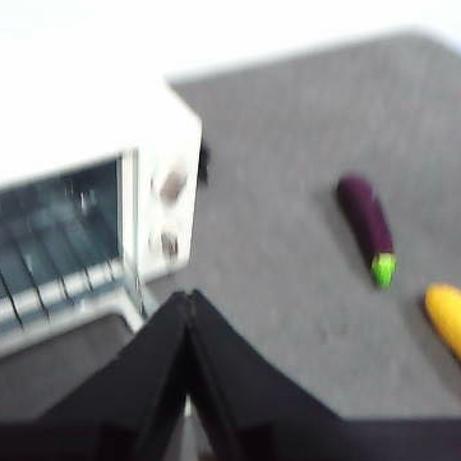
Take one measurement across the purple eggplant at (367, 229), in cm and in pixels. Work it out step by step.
True size ~ 4.0 cm
Endpoints: (355, 235), (386, 221)
Apparent size = sqrt((386 - 355)**2 + (235 - 221)**2) = 34 px
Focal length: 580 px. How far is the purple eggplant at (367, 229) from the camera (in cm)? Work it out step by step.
Depth = focal length * true size / apparent size = 580 * 4.0 / 34 = 68.2 cm
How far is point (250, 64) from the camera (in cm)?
102.1
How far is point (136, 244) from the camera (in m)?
0.566
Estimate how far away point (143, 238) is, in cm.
56.3
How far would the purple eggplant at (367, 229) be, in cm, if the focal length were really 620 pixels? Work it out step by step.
Depth = focal length * true size / apparent size = 620 * 4.0 / 34 = 72.9 cm
